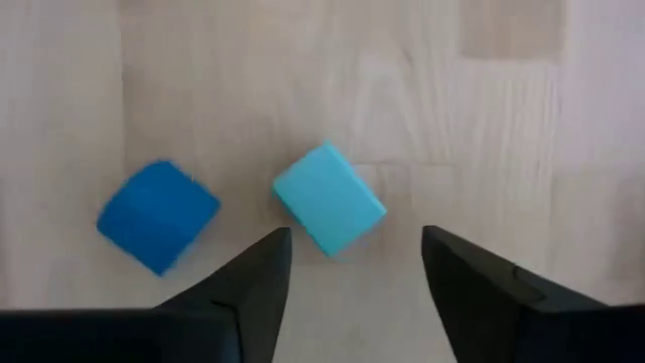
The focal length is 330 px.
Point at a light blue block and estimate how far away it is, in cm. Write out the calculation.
Location: (328, 211)
Edge pixels: (298, 161), (359, 236)
Size in the image = sqrt((359 - 298)**2 + (236 - 161)**2) = 97 px
Real size ~ 3.8 cm
Distance from the camera = focal length * real size / size in the image = 330 * 3.8 / 97 = 12.9 cm
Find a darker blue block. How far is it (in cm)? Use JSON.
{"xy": [157, 214], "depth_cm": 11.8}
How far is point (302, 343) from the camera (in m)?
0.146
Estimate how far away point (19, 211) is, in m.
0.132
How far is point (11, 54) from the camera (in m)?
0.127
